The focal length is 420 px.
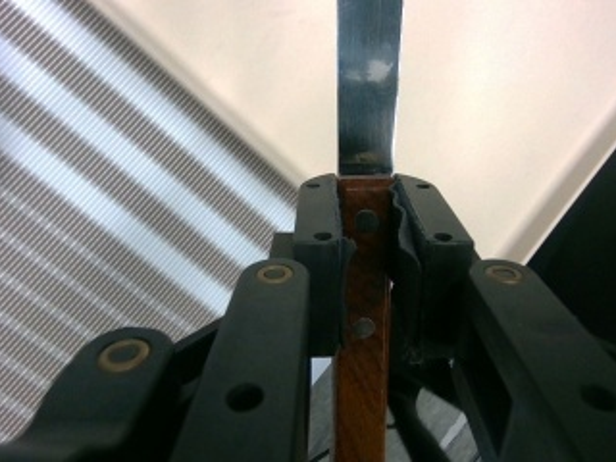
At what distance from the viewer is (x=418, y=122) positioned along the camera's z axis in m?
0.193

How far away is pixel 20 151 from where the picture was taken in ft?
0.545

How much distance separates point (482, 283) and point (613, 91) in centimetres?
21.1

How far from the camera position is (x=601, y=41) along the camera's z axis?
0.209 m

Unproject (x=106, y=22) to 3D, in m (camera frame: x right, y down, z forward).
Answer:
(-0.078, -0.082, 0.167)

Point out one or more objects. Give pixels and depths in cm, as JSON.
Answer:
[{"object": "handle", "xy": [364, 347], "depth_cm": 10.3}, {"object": "blade", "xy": [370, 87], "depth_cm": 9.1}, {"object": "tray", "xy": [526, 116], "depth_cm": 20.4}]

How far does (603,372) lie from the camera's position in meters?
0.051

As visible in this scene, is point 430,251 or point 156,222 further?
point 156,222

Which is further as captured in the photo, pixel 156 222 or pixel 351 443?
pixel 156 222

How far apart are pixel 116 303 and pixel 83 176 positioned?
5.3cm

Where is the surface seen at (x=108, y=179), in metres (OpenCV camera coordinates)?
(-0.080, -0.021, 0.173)

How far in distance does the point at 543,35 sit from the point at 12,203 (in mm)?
250

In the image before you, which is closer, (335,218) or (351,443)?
(335,218)

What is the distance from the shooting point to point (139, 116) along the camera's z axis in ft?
0.568

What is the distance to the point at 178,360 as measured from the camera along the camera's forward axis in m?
0.066

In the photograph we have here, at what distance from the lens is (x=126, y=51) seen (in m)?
0.170

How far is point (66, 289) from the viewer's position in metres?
0.173

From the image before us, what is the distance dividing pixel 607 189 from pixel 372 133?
7.55 inches
